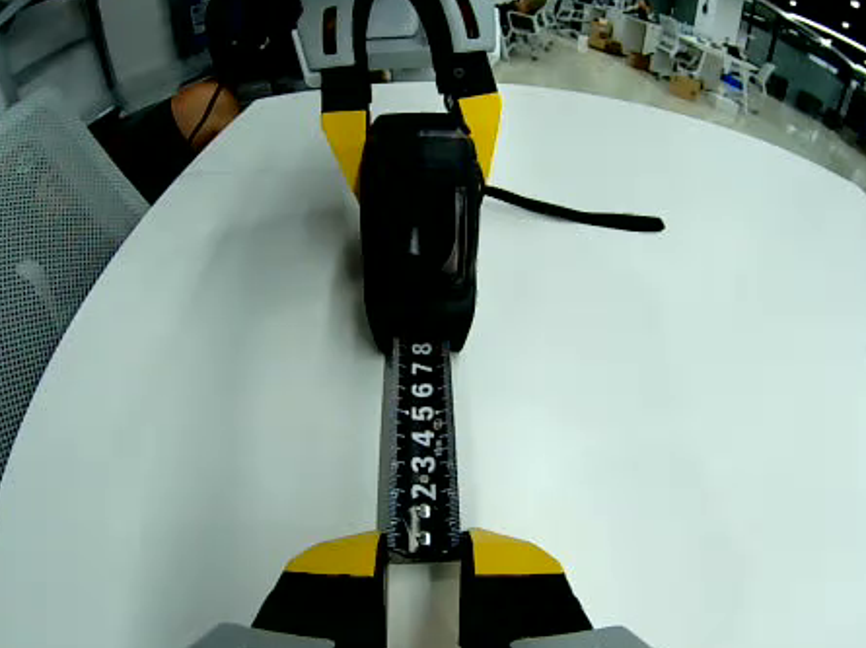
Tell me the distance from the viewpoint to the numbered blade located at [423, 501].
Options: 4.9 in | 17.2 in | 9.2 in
4.9 in
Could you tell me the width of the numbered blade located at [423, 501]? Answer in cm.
2.1 cm
